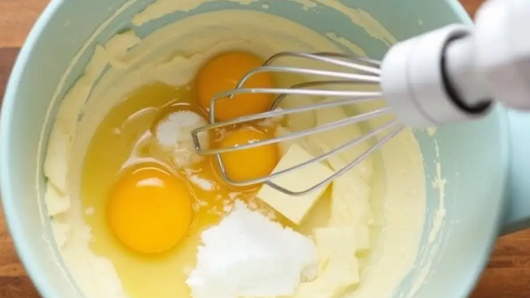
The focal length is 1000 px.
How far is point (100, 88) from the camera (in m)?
0.49
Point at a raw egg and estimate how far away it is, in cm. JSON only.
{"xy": [150, 209], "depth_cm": 49.1}
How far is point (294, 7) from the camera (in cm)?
48.6
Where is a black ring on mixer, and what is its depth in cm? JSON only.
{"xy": [449, 83], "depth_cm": 34.5}
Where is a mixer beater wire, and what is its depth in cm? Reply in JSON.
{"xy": [310, 90], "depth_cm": 40.7}
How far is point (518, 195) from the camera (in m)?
0.41
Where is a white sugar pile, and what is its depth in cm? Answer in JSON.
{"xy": [249, 259], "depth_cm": 48.4}
